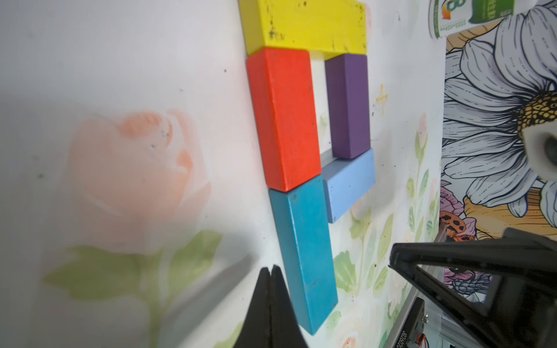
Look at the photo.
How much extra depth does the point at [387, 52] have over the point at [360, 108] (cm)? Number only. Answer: 5.3
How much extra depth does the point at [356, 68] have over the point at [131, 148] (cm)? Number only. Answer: 5.7
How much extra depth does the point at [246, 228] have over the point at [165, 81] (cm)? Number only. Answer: 2.9
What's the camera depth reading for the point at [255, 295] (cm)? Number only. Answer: 7.6
